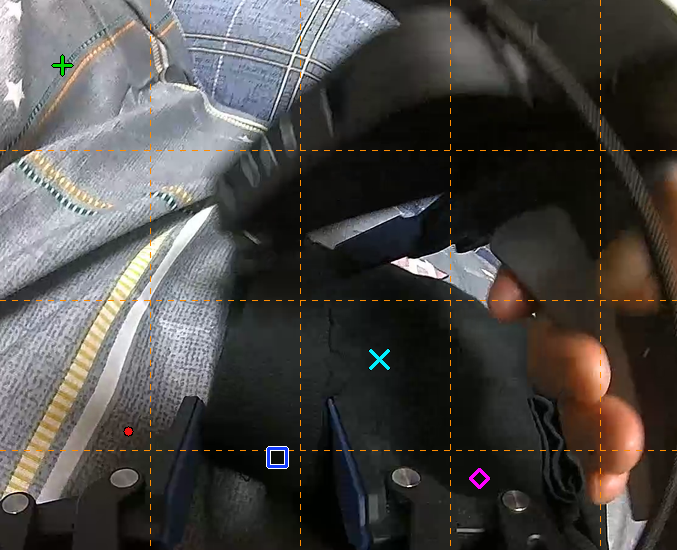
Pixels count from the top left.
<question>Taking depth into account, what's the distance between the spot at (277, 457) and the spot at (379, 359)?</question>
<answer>0.064 m</answer>
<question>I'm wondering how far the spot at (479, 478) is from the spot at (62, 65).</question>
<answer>0.317 m</answer>
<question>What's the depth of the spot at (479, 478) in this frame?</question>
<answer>0.136 m</answer>
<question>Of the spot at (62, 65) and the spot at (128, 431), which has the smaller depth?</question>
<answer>the spot at (128, 431)</answer>
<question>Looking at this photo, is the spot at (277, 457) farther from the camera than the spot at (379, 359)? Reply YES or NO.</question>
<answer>NO</answer>
